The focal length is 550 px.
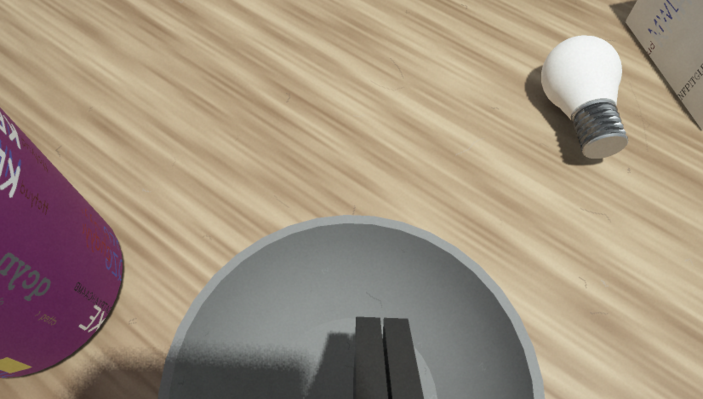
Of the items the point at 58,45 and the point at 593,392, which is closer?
the point at 593,392

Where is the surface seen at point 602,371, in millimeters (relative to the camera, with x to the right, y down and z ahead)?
(84, 58, 185)

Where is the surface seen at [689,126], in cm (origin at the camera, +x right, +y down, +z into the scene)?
(14.2, -3.1, 23.2)

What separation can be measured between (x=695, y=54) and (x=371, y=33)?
0.447 ft

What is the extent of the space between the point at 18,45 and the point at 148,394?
0.180 meters

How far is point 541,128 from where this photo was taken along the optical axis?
23.2cm

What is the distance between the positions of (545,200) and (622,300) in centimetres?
4.5

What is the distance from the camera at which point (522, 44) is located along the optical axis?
25.5cm

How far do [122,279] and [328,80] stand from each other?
119mm

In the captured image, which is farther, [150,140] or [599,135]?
[150,140]

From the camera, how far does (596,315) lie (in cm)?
19.4

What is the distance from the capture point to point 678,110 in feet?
0.774

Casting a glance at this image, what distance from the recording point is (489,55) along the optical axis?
9.90 inches

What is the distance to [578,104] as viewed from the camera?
0.700 feet

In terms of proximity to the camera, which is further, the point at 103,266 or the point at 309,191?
the point at 309,191

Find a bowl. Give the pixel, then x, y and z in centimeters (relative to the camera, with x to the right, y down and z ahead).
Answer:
(311, 308), at (-1.4, 3.7, 18.9)

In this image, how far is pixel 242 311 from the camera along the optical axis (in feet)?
0.581

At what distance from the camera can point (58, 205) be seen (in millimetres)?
156

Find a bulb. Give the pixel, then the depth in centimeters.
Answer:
(587, 92), 21.1 centimeters
